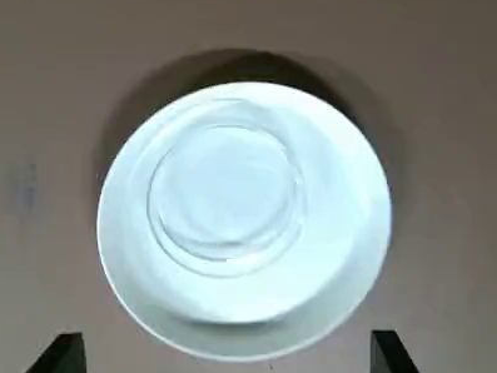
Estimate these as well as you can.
Input: remaining TCP advance to the white plate at x=244, y=208, in millimetres? Format: JSON
Output: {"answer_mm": 163}
Input: Where is the white plate at x=244, y=208 vertically relative to where my hand is pointing, in the wrist camera image, in millimetres? Format: JSON Positive means up.
Output: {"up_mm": 8}
